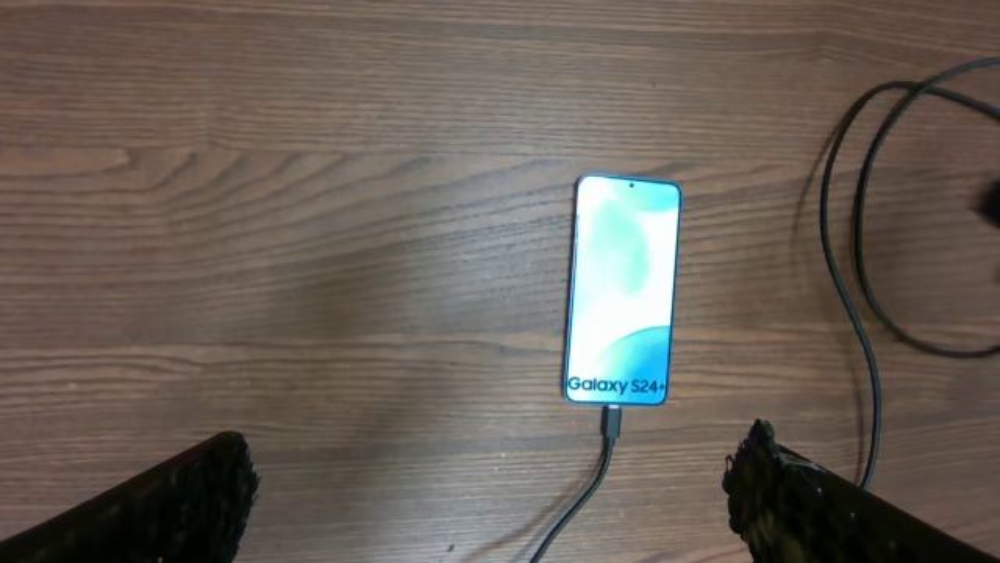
the phone at (627, 227) z-depth (centimetres) = 35.2
the phone at (627, 227) physical width (centimetres) = 7.3
the phone at (627, 227) measured length (centimetres) = 15.6
